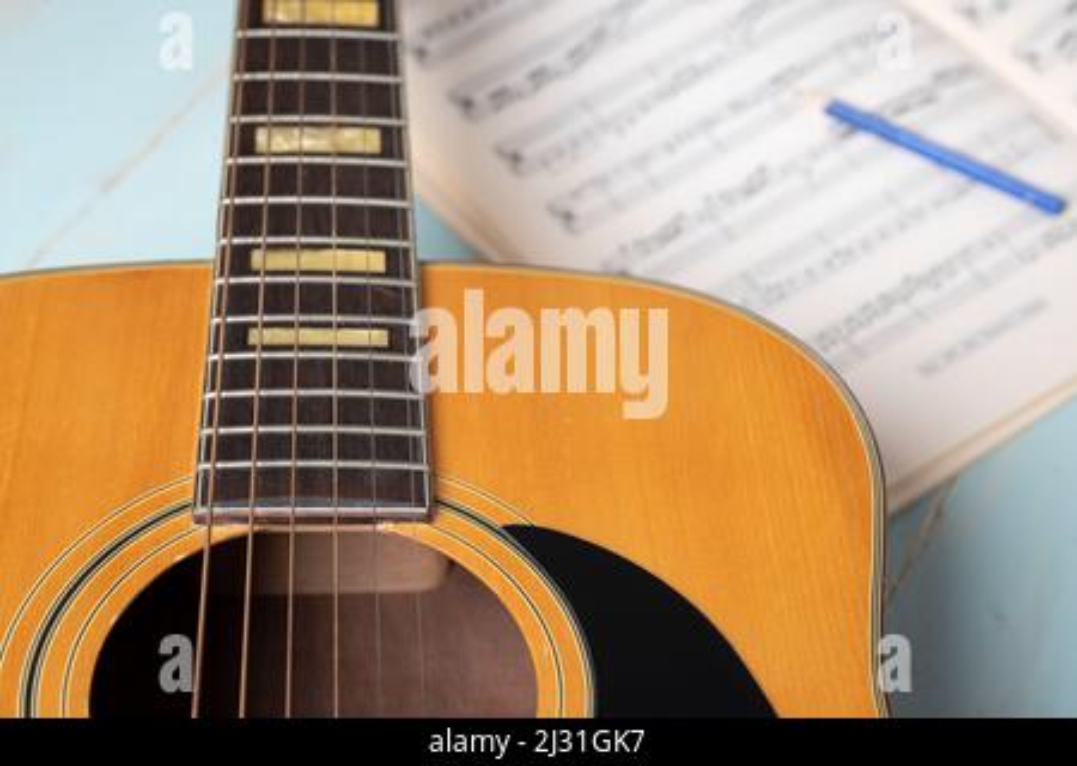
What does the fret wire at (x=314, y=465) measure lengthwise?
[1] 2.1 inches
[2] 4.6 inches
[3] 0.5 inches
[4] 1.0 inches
1
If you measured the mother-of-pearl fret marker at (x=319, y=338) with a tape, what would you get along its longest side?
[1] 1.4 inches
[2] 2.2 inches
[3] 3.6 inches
1
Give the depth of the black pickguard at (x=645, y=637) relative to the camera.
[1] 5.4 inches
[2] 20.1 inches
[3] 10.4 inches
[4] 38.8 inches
2
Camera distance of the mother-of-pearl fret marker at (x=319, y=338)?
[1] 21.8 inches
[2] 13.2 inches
1
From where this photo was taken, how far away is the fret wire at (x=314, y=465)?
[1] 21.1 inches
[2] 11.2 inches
1
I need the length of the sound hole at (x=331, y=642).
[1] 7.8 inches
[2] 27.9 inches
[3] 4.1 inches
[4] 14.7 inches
3
